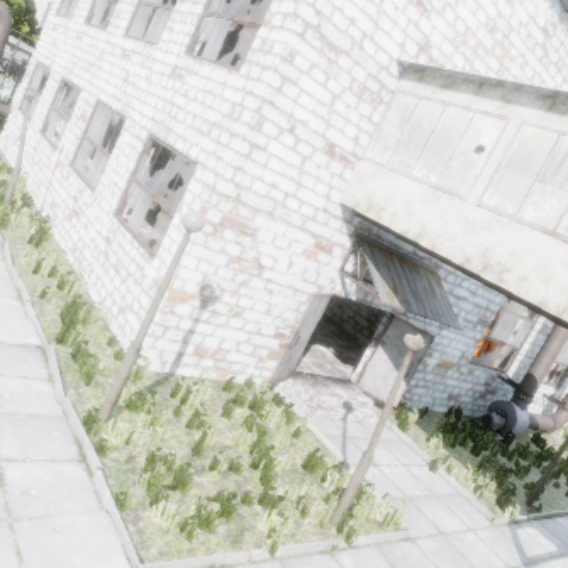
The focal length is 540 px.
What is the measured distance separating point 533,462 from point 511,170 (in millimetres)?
9290

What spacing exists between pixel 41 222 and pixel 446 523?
41.0ft

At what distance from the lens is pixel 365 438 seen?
1226 centimetres

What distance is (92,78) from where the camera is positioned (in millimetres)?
17179

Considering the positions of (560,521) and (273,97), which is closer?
(273,97)

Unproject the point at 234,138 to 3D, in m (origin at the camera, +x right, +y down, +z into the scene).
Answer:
(-0.81, -2.59, 9.94)

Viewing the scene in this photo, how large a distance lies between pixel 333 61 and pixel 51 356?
7.06 meters

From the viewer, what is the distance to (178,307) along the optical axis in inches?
415

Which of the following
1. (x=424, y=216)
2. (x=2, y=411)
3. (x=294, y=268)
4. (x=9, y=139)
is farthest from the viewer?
(x=9, y=139)

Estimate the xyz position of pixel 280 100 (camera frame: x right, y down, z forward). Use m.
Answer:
(0.00, -3.25, 9.82)

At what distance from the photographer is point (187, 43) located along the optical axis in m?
12.6

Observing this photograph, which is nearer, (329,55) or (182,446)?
(182,446)

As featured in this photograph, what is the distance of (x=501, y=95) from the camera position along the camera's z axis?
887 cm

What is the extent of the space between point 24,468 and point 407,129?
30.2 ft

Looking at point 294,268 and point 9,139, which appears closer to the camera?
point 294,268

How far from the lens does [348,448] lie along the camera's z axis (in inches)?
447

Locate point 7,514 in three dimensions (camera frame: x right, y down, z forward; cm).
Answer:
(-288, 246, 617)

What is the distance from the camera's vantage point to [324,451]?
9876 mm

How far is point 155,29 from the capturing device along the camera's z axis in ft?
84.3

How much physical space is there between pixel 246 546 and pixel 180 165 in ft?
79.1

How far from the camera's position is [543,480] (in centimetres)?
1251

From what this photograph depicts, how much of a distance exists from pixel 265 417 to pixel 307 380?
242 cm

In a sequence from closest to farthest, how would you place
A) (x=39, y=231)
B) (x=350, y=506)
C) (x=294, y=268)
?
1. (x=350, y=506)
2. (x=294, y=268)
3. (x=39, y=231)
